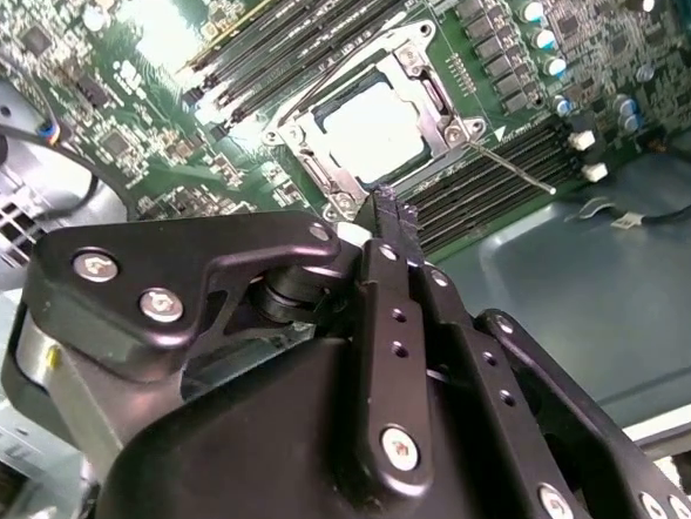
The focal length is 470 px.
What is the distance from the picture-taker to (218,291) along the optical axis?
0.095 m

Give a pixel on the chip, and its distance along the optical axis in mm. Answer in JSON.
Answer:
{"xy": [374, 125], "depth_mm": 236}

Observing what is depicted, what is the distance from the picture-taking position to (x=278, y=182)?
0.263m

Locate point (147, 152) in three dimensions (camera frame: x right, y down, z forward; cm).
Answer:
(-10.9, -5.9, 25.6)

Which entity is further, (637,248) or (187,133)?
(187,133)

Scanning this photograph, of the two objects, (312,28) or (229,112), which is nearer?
(312,28)

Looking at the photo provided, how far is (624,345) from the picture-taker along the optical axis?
0.179m

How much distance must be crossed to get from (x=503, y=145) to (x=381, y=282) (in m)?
0.175

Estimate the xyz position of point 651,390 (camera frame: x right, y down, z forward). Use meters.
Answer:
(0.105, 0.045, 0.158)

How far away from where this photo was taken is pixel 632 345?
177 mm

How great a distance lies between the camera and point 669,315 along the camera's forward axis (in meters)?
0.177

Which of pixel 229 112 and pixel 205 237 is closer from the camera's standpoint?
pixel 205 237

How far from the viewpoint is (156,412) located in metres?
0.067

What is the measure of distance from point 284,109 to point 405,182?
0.076 metres

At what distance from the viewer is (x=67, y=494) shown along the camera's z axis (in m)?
0.255

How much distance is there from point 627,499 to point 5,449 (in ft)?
1.052

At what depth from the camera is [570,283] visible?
0.219 m

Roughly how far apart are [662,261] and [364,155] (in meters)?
0.146
